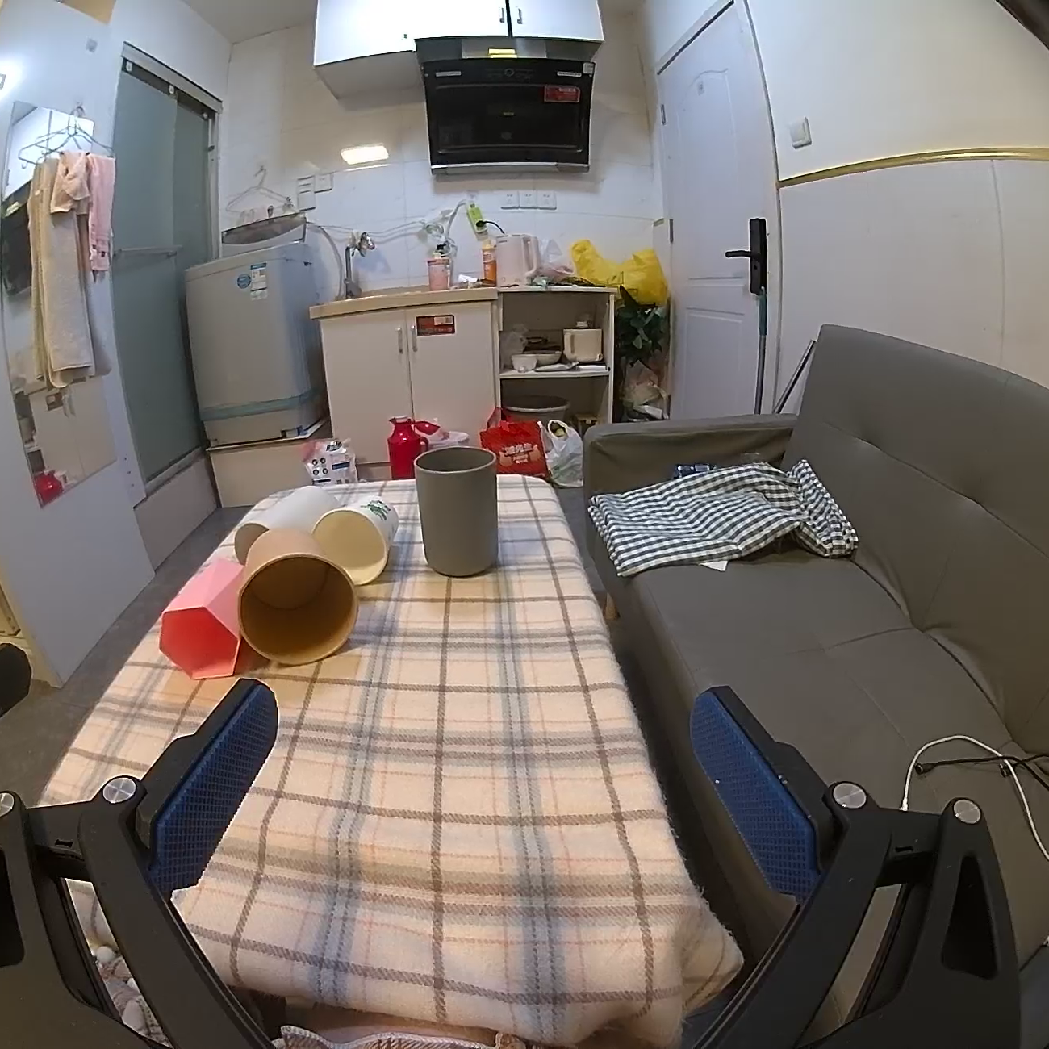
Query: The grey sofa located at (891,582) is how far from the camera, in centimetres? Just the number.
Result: 68.1
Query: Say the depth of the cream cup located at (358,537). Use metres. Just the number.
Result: 0.434
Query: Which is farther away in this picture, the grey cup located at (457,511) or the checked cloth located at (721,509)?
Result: checked cloth
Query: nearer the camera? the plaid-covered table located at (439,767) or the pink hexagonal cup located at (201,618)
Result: plaid-covered table
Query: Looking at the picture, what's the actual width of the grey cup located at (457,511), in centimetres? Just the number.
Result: 6.9
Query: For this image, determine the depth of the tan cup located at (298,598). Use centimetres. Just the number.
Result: 38.8
